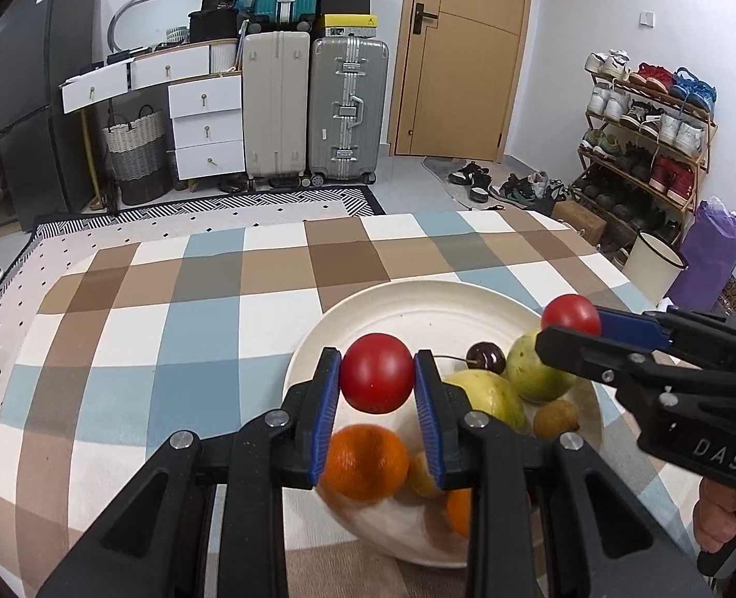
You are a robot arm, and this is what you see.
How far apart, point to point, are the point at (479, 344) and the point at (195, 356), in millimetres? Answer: Around 197 millimetres.
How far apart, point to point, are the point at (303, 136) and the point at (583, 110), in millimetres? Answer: Around 1621 millimetres.
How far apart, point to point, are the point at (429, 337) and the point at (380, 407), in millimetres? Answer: Around 122 millimetres.
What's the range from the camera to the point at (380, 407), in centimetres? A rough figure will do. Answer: Around 11 centimetres.
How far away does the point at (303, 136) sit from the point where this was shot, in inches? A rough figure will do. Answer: Around 52 inches.
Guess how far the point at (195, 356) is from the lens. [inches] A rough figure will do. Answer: Around 8 inches.
